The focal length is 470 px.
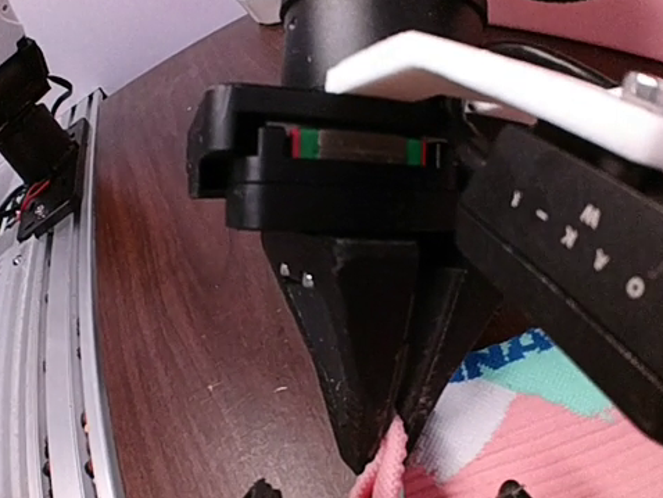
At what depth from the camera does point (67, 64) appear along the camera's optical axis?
0.542 m

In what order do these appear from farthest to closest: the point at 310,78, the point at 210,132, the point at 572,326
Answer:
the point at 310,78 → the point at 210,132 → the point at 572,326

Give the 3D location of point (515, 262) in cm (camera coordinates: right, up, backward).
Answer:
(2.2, -0.2, -5.4)

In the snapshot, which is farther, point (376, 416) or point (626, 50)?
point (626, 50)

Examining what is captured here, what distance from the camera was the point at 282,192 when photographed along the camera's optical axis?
8.7 centimetres

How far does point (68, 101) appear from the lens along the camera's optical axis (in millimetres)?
573

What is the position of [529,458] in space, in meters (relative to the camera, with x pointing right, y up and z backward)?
(0.058, -0.062, -0.121)

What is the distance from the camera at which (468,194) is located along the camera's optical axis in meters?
0.064

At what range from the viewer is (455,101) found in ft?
0.322

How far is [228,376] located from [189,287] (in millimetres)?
63

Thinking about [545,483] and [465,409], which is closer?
[545,483]

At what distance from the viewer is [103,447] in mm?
185

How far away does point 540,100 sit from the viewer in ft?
0.160

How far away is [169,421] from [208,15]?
1.857ft

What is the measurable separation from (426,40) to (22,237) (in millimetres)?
391

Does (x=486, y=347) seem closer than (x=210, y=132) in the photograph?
No

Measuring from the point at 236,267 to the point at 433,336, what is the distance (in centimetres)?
13.9

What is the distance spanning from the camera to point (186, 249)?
0.843ft

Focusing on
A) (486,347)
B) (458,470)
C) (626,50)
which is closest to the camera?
(458,470)

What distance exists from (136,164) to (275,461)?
0.933ft

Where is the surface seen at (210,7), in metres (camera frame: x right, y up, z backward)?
(-0.172, 0.328, -0.574)

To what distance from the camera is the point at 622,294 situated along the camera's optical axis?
3.9 centimetres

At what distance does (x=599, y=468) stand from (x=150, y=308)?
0.216 metres
